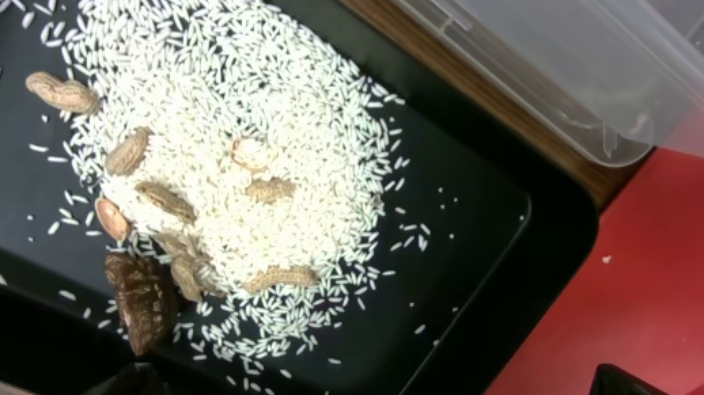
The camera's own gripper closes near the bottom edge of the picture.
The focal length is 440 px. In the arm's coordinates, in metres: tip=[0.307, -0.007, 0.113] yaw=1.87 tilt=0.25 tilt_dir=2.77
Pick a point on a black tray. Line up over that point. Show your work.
Black tray: at (494, 273)
Going straight down, the gripper lands at: (337, 239)
Gap right in the image ≈ 0.080 m
Gap up in the image ≈ -0.023 m
Image right, in the arm's axes = (cos(yaw), sin(yaw)) = (cos(1.87), sin(1.87)) = (-0.295, 0.956)
Image up, in the arm's axes = (-sin(yaw), cos(yaw)) = (-0.956, -0.295)
Move = gap right × image right + gap up × image up = 0.080 × (-0.295, 0.956) + (-0.023) × (-0.956, -0.295) = (-0.002, 0.083) m
New position = tip + move = (0.307, -0.007) + (-0.002, 0.083) = (0.305, 0.076) m
Length of the move = √((-0.002)² + 0.083²) = 0.083 m
Lined up to begin with (within 0.02 m)? 0.083 ≥ 0.02, so no
